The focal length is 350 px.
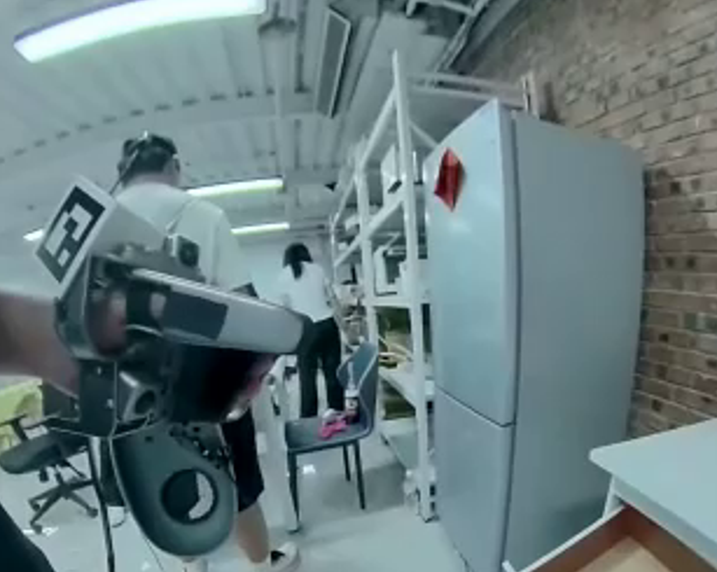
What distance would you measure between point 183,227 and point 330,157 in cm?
372.0

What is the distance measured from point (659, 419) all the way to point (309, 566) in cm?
145.4

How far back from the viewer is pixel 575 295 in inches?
35.18

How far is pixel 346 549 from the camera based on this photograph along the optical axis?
119.7cm

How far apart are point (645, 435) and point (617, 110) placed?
1.16 meters

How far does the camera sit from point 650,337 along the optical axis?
0.95m

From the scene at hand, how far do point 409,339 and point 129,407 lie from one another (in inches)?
68.92

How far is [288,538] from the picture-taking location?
130.0 cm

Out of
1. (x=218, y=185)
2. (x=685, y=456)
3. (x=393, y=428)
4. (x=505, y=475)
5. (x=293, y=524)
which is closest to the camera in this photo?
(x=685, y=456)

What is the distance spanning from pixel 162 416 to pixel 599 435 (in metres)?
1.21

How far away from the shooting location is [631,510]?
490 mm

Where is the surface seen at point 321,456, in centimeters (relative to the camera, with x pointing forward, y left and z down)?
(211.1, 26.6, 109.2)

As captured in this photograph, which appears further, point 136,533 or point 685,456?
point 136,533

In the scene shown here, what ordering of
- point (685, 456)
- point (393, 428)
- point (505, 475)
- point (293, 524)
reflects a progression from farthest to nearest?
point (393, 428) > point (293, 524) > point (505, 475) > point (685, 456)

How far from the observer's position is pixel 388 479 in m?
1.75

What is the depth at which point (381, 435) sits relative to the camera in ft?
7.28

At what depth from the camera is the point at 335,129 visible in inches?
148.88

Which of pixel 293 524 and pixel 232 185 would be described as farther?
pixel 232 185

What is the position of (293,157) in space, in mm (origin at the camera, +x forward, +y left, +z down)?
(4336, 766, -1529)

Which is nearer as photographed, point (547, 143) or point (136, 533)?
point (547, 143)

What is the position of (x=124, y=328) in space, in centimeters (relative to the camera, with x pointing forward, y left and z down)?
(20.4, 14.5, 1.8)

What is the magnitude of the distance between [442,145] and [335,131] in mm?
2978

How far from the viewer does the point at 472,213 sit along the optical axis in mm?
989
